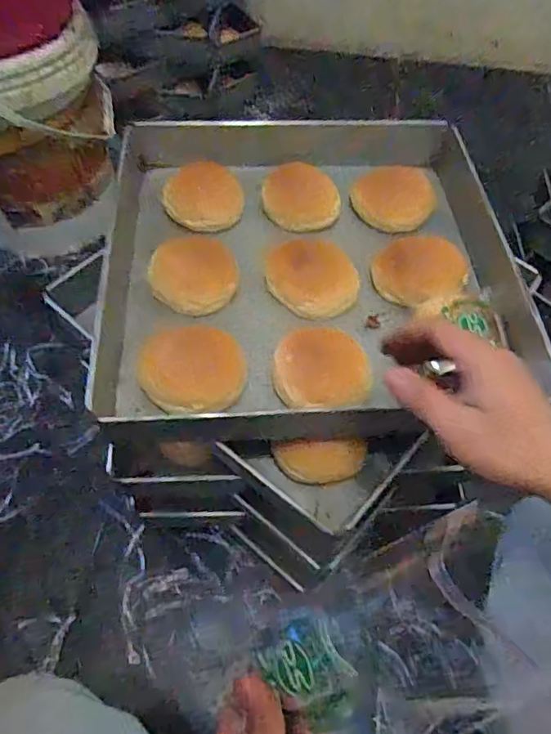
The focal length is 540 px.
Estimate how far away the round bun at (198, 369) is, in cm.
51.6
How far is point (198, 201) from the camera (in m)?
0.64
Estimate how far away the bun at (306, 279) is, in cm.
60.3
